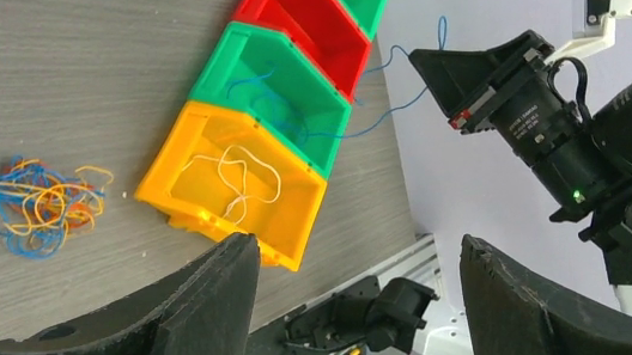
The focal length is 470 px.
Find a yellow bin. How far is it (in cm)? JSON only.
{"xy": [222, 176], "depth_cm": 54.5}
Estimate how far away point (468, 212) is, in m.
0.87
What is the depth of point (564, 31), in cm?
72.0
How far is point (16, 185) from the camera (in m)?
0.37
